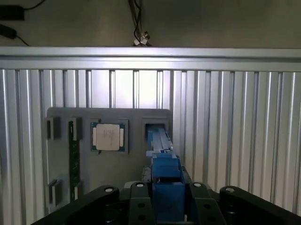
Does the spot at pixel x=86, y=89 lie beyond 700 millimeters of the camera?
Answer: No
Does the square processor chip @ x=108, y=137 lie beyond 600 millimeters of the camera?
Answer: No
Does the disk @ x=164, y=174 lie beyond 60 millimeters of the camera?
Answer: Yes
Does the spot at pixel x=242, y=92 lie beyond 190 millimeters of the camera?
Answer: Yes
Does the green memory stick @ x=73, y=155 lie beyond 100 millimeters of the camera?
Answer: Yes
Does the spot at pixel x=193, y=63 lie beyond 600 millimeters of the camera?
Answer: No
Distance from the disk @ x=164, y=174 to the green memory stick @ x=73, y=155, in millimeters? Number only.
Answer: 218
